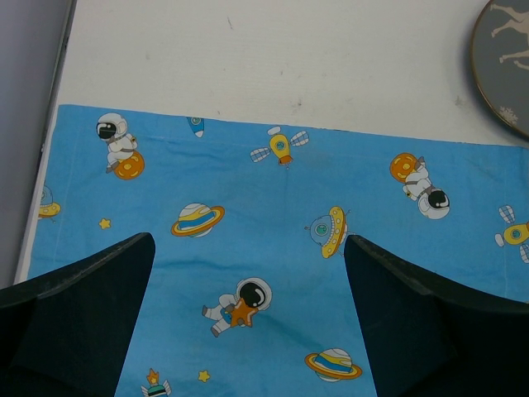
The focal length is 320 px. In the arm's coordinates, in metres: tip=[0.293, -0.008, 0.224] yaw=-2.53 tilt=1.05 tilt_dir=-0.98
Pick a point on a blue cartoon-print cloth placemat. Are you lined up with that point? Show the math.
Blue cartoon-print cloth placemat: pixel (249, 207)
Where the gripper would land if lowered vertically: (251, 251)
Gap right in the image ≈ -0.004 m
Gap up in the image ≈ 0.049 m
Image right, in the arm's axes = (cos(yaw), sin(yaw)) = (cos(-2.53), sin(-2.53)) = (-0.819, -0.574)
Image up, in the arm's axes = (-sin(yaw), cos(yaw)) = (0.574, -0.819)
Move = gap right * image right + gap up * image up = -0.004 * (-0.819, -0.574) + 0.049 * (0.574, -0.819) = (0.031, -0.038) m
Goal = tip + move = (0.293, -0.008) + (0.031, -0.038) = (0.324, -0.046) m
Distance to move = sqrt(0.031^2 + (-0.038)^2) = 0.049 m
Lined up (within 0.02 m)? 0.049 >= 0.02, so no
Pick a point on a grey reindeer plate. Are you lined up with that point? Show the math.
Grey reindeer plate: pixel (500, 37)
Where the gripper would land if lowered vertically: (251, 251)
Gap right in the image ≈ 0.292 m
Gap up in the image ≈ 0.249 m
Image right, in the arm's axes = (cos(yaw), sin(yaw)) = (cos(-2.53), sin(-2.53)) = (-0.819, -0.574)
Image up, in the arm's axes = (-sin(yaw), cos(yaw)) = (0.574, -0.819)
Move = gap right * image right + gap up * image up = 0.292 * (-0.819, -0.574) + 0.249 * (0.574, -0.819) = (-0.096, -0.372) m
Goal = tip + move = (0.293, -0.008) + (-0.096, -0.372) = (0.197, -0.380) m
Distance to move = sqrt((-0.096)^2 + (-0.372)^2) = 0.384 m
Lined up (within 0.02 m)? 0.384 >= 0.02, so no
